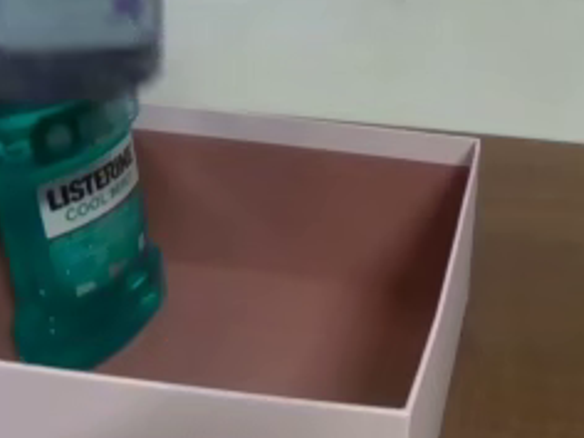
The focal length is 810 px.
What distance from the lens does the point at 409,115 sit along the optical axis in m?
0.627

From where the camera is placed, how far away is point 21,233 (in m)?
0.342

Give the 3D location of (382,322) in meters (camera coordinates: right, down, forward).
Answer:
(0.047, 0.052, 0.405)

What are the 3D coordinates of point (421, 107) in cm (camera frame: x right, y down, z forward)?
(10.2, -8.7, 62.1)

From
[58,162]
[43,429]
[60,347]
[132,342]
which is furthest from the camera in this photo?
[132,342]

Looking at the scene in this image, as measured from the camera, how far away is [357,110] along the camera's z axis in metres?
0.637

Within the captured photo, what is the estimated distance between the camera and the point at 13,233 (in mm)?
343

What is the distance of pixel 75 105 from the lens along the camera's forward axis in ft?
1.065

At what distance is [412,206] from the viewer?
1.299ft

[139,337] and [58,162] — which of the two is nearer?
[58,162]

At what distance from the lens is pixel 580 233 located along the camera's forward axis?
475 mm

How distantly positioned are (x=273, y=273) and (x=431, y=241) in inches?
3.58

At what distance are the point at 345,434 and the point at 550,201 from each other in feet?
1.119

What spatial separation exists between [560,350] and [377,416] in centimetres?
19.6

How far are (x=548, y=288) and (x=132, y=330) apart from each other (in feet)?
0.701

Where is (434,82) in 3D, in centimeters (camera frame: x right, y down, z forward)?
(11.0, -10.4, 60.8)

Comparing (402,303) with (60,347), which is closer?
(60,347)

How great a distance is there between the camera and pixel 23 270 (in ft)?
1.154

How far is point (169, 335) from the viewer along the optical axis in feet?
1.335

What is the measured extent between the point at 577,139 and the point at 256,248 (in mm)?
297

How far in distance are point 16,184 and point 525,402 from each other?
0.740 feet

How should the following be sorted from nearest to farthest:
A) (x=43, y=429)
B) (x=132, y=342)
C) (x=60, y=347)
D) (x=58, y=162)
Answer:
(x=43, y=429)
(x=58, y=162)
(x=60, y=347)
(x=132, y=342)
